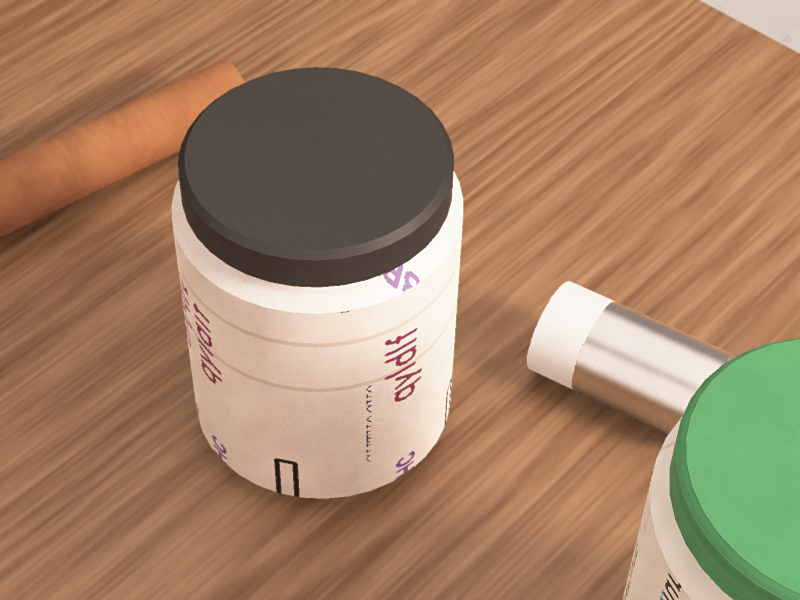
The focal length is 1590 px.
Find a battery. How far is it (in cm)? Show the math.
Position in the image: (620, 356)
Endpoints: (606, 404), (646, 316)
Size in the image = √((646 - 606)² + (404 - 316)²) = 97 px
Real size ≈ 3.2 cm
Depth = focal length · real size / size in the image = 1590 · 3.2 / 97 = 52.5 cm
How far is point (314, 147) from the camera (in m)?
0.46
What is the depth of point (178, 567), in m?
0.50
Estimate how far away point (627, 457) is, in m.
0.53
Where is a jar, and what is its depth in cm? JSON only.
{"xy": [319, 278], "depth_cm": 43.5}
